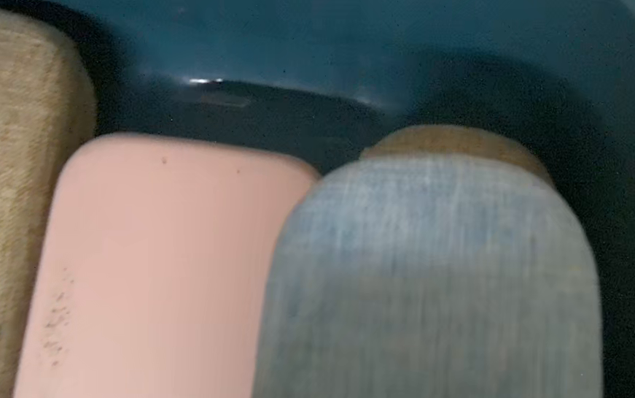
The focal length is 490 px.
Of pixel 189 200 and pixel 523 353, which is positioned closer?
pixel 523 353

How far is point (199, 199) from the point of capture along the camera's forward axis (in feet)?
0.42

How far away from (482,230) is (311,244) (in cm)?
2.8

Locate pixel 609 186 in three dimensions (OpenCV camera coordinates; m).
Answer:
(0.070, -0.003, 0.108)

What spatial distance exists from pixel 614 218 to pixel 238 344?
0.09 m

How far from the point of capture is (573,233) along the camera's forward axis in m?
0.08

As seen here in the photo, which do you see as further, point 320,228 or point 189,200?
point 189,200

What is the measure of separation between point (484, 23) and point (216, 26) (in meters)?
0.07

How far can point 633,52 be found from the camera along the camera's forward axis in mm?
87

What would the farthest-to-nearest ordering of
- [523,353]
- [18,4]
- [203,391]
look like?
[18,4], [203,391], [523,353]

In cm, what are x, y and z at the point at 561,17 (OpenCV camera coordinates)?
(5.3, -3.7, 9.8)

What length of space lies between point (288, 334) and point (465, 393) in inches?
1.12

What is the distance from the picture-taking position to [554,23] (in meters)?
0.10

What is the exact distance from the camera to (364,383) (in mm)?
75

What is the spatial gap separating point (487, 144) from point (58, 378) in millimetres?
116

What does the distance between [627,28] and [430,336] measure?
0.221 ft

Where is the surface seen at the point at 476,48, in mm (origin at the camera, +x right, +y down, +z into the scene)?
(42, -37, 122)

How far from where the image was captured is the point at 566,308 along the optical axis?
0.243ft

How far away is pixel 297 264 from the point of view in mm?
81

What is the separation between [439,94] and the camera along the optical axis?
0.14 metres

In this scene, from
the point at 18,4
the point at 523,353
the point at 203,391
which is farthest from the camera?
the point at 18,4

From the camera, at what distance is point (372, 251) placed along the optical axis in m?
0.08

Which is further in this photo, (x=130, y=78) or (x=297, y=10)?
(x=130, y=78)
